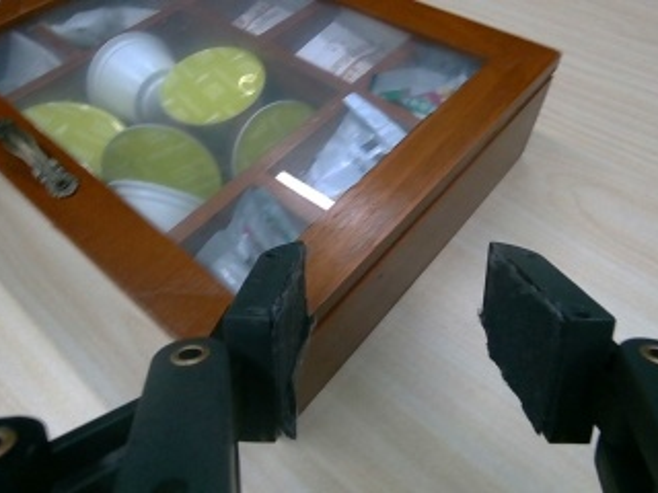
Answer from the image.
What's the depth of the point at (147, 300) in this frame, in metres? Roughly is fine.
0.14
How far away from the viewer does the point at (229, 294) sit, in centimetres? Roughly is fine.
14
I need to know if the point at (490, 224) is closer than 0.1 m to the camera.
No
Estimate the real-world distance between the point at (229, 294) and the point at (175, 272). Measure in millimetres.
21
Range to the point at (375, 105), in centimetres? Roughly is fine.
19
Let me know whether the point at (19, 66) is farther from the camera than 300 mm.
No
